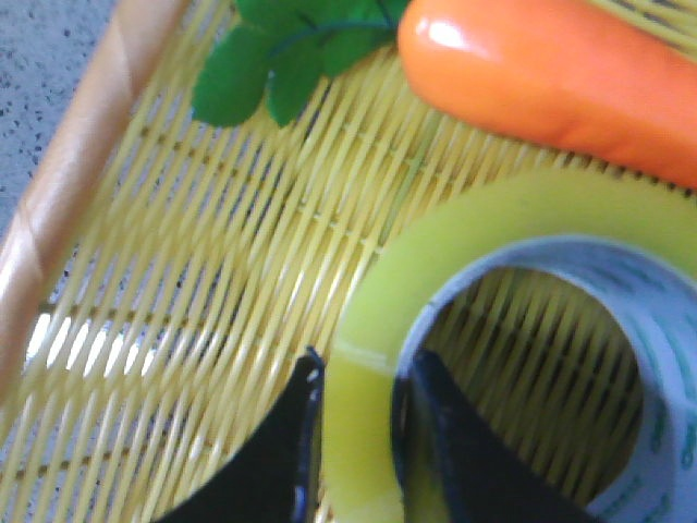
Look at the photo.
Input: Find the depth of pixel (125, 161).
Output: 12.9 cm
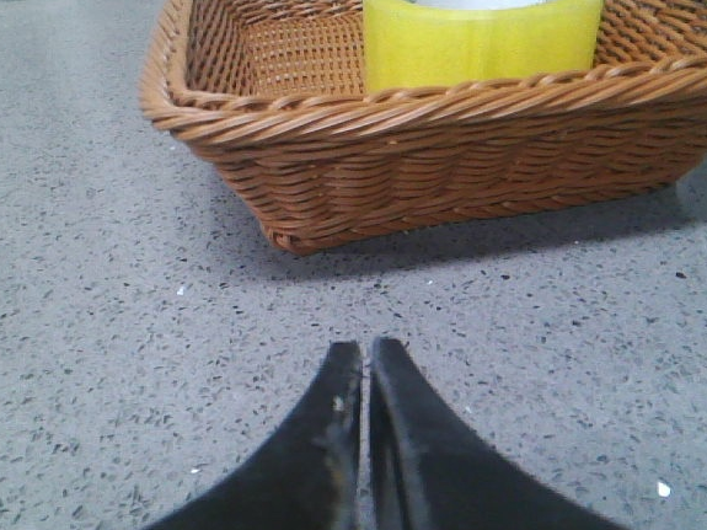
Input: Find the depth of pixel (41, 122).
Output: 32.8 cm
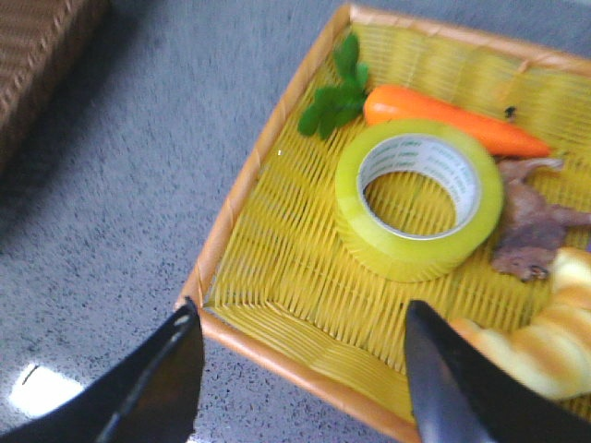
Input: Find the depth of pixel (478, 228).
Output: 29.3 cm
